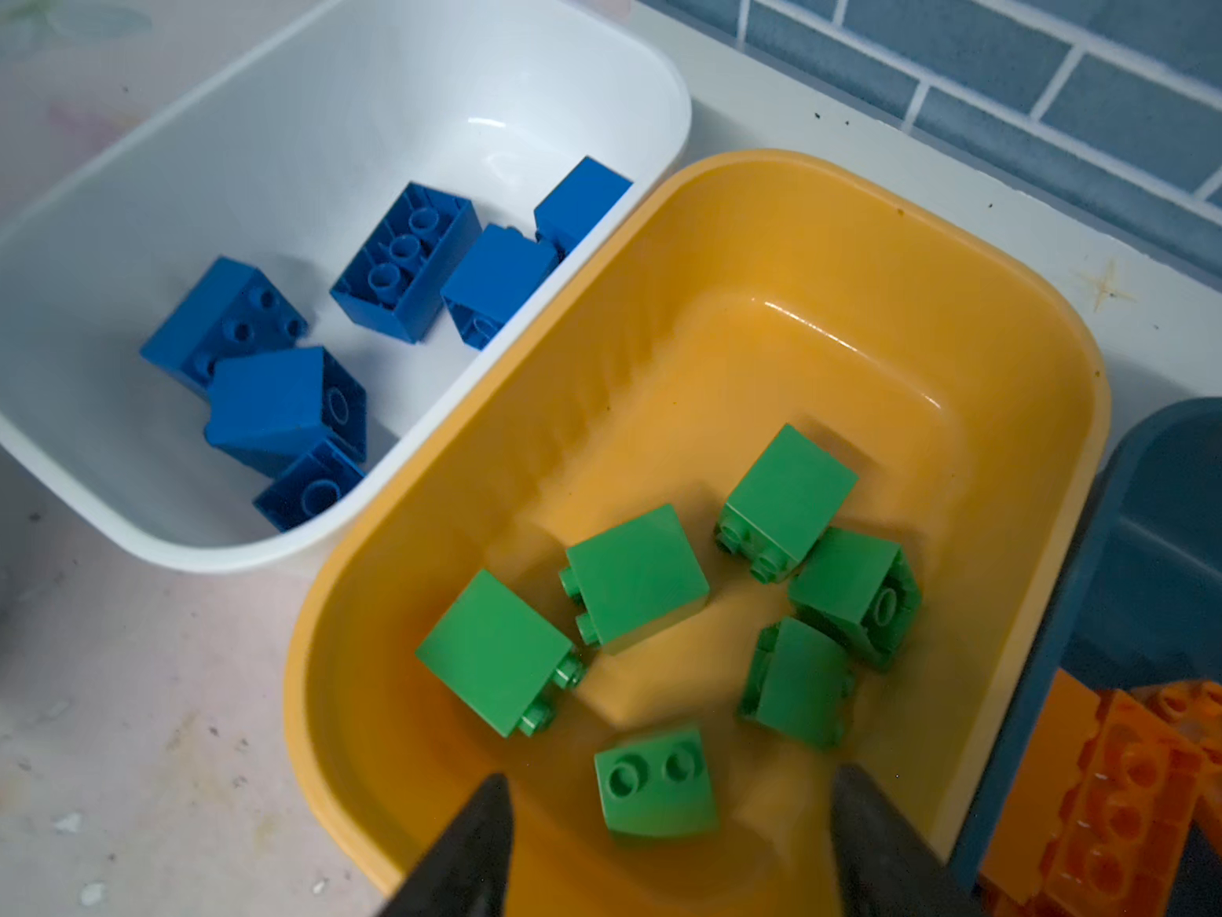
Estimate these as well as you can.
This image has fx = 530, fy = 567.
Input: Suppose the green brick at 493,650 and the orange brick at 1027,830 trade spots. Would the green brick at 493,650 then be the one farther left in the image?
Output: no
Input: Suppose a half-photo thumbnail must exclude the orange brick at 1027,830. Which half, right or left, should it show?
Output: left
